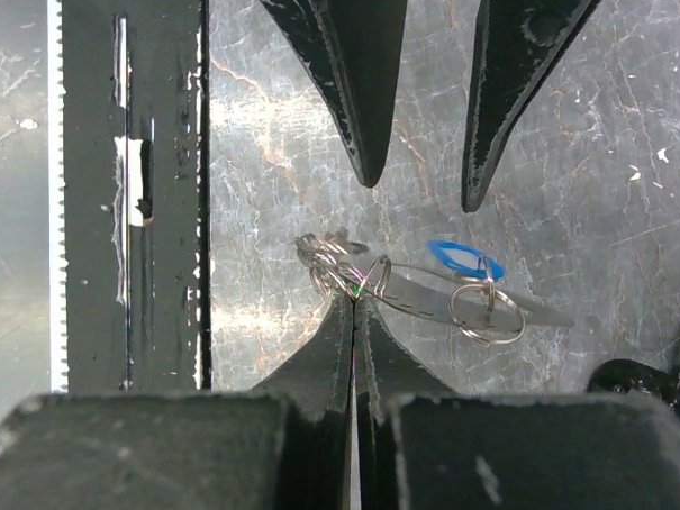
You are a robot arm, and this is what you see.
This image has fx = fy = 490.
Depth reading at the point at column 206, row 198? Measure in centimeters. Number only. 39.4
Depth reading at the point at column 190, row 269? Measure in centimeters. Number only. 39.6
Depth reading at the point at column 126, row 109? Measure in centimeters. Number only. 39.4
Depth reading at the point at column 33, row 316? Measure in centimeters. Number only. 41.0
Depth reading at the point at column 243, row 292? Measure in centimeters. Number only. 39.3
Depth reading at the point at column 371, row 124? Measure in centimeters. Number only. 14.9
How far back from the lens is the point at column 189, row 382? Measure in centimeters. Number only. 40.0
